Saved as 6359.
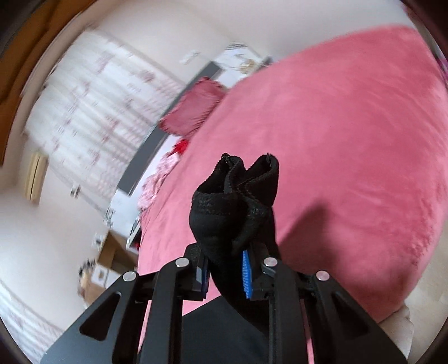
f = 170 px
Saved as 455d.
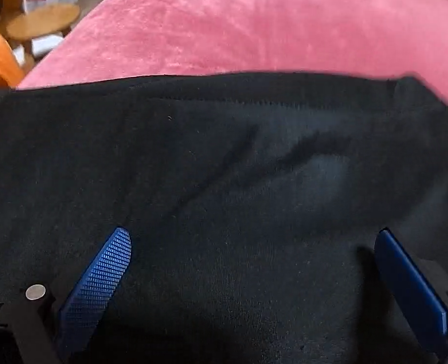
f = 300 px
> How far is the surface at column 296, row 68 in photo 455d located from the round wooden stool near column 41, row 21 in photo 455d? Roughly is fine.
3 feet.
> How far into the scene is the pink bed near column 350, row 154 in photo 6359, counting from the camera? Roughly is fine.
1 foot.
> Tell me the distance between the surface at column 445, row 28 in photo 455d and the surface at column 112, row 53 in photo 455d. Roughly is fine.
2 feet.
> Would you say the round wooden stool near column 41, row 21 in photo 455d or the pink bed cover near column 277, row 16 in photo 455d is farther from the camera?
The round wooden stool.
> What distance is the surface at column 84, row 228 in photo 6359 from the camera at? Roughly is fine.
6 feet.
